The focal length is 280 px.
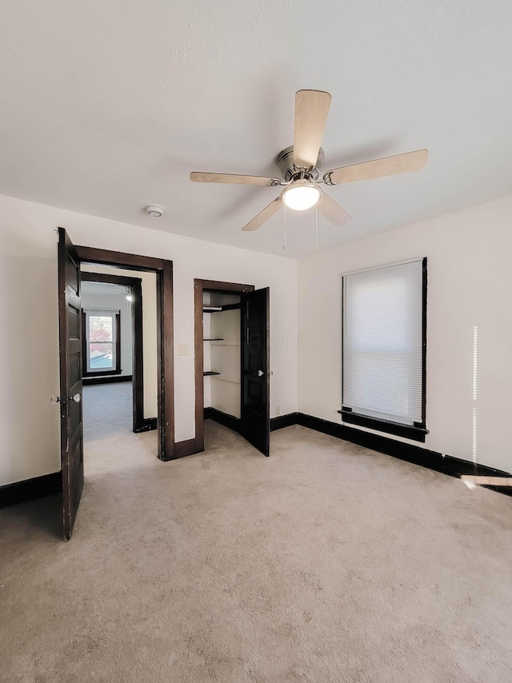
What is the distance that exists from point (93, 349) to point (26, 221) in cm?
665

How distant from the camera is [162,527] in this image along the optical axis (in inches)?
81.4

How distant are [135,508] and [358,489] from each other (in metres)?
1.94

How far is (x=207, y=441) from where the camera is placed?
3801 mm

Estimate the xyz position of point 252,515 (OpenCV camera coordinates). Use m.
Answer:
(-0.03, 1.36, 2.20)

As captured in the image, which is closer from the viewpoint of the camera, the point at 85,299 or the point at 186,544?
the point at 186,544

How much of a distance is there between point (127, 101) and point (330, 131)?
3.53ft

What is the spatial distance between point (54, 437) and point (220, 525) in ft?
5.65

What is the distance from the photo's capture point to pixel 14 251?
238cm

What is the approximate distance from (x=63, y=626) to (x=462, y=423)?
3.31 meters

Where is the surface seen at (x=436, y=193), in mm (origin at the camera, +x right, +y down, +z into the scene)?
(1512, -1237, 2357)

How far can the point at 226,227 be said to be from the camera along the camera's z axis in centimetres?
303

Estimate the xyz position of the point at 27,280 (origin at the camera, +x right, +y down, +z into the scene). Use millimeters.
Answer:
(-1977, -530, 2436)

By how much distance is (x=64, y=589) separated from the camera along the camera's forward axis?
1.56m

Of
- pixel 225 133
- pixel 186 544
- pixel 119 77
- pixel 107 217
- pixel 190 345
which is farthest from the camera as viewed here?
pixel 190 345

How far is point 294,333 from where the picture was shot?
4.41 m

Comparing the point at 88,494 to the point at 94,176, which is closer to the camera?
the point at 94,176

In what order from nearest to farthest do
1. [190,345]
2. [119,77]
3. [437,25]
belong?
[437,25] → [119,77] → [190,345]

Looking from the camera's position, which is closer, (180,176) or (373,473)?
(180,176)

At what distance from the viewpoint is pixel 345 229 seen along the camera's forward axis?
312cm

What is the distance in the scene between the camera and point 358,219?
2871 mm

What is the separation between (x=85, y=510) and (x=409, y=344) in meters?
3.45

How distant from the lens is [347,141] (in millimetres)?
1676
